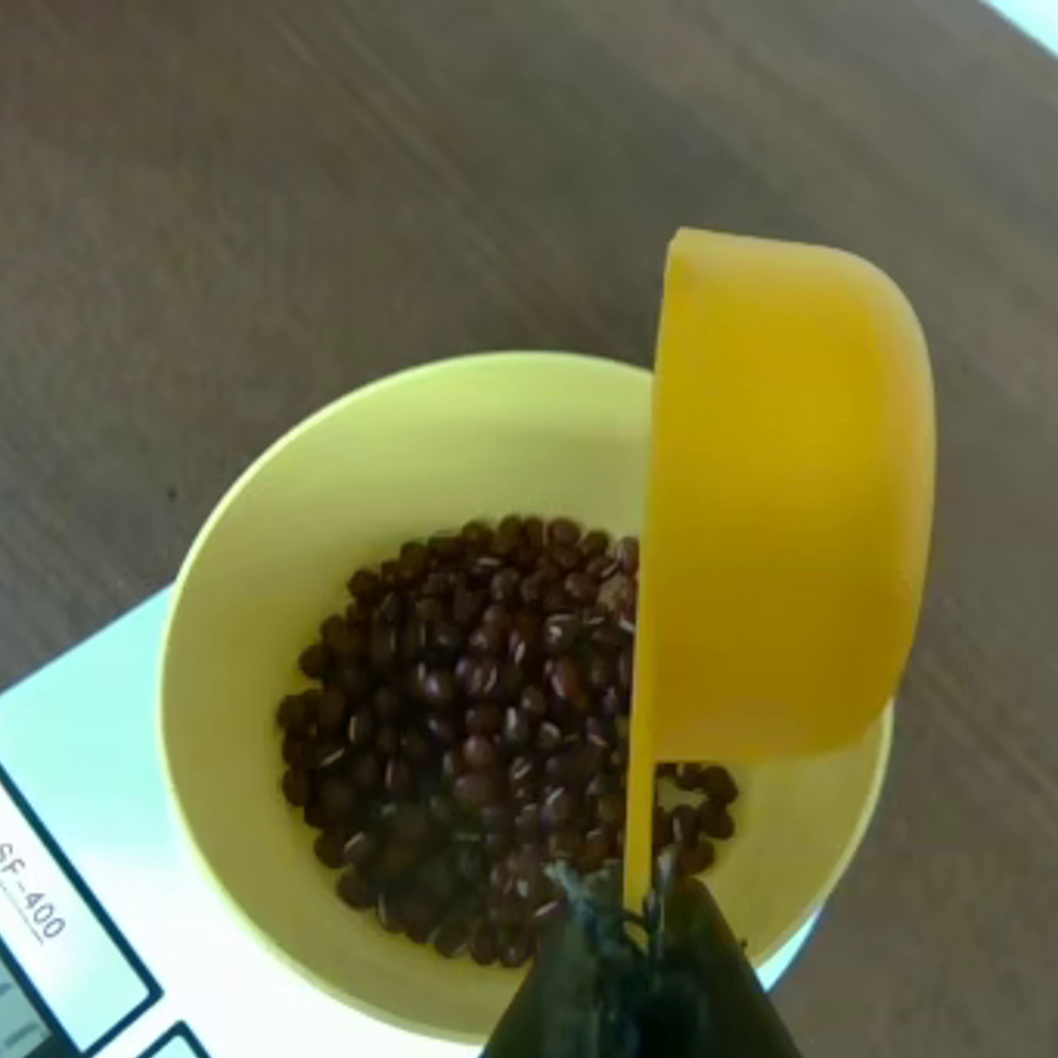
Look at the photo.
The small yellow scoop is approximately 2.8 cm in width.
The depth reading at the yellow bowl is 20.2 cm.
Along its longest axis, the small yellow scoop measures 5.6 cm.
